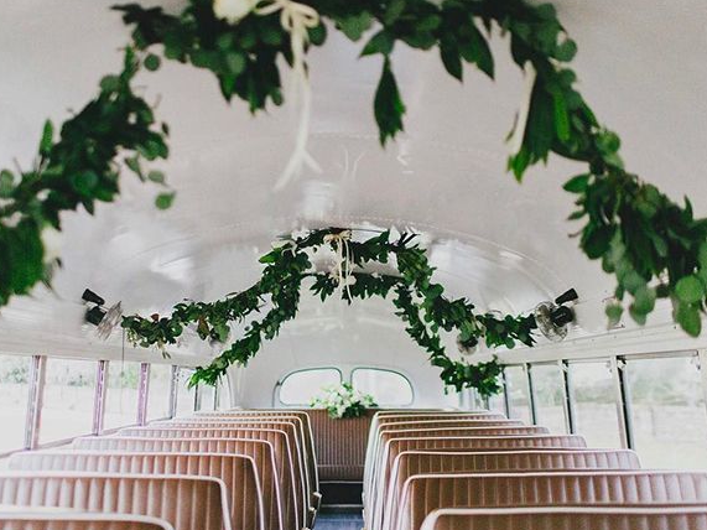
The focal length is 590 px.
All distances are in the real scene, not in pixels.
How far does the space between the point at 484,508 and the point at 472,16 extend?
52.7 inches

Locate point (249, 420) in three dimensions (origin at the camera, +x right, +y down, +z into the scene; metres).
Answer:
(-0.92, 1.37, 5.21)

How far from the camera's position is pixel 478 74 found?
2.18 meters

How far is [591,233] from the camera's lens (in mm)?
1339

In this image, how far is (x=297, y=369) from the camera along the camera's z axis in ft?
32.5

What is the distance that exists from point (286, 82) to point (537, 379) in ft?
16.7

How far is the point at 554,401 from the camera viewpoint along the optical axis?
19.6 feet

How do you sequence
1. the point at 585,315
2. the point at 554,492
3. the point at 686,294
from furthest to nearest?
the point at 585,315
the point at 554,492
the point at 686,294

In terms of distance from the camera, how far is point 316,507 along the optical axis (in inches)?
237

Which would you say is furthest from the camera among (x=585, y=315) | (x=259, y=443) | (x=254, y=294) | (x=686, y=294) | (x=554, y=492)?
(x=254, y=294)

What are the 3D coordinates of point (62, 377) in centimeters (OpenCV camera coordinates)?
(-241, 93, 484)

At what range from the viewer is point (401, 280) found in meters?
5.73

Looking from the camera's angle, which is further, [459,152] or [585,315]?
[585,315]

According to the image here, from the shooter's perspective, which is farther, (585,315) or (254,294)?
(254,294)

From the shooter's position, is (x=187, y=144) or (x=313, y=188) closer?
(x=187, y=144)

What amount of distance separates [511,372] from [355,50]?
5.91m

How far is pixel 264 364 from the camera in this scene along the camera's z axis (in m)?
9.82

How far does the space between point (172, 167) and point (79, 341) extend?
2.34 m

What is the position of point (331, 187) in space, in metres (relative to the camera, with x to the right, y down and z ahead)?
(-0.14, -0.49, 3.74)

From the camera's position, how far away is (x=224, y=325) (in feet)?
17.6

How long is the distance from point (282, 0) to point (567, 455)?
2.84m

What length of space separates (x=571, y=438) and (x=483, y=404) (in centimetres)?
458

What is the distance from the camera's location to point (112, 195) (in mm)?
1333
